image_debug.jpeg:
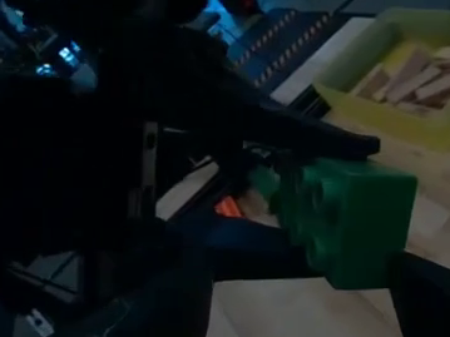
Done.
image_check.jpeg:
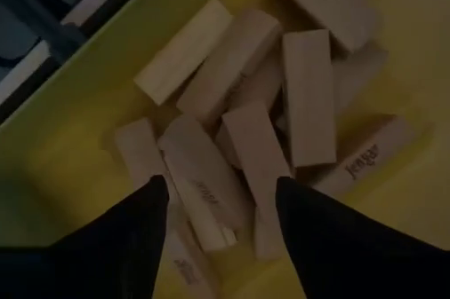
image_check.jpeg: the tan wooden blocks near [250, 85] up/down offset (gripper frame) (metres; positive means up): 0.03
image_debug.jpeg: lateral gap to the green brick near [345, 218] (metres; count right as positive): 0.01
